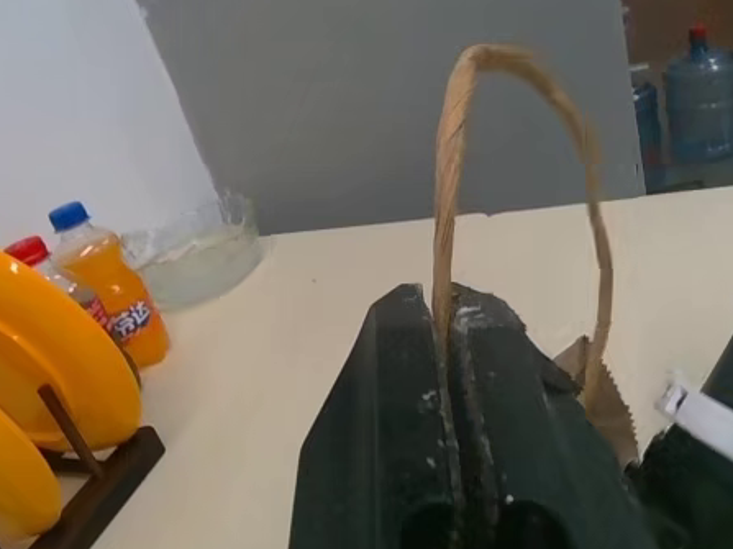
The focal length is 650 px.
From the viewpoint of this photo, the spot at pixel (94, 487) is 0.407 m away.
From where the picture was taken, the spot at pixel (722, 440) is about 0.169 m away.
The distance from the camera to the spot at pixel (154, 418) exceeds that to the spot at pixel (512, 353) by 0.416 m.
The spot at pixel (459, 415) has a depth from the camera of 0.068 m.
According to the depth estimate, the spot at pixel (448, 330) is 0.078 m from the camera.
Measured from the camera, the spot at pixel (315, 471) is 0.066 m away.
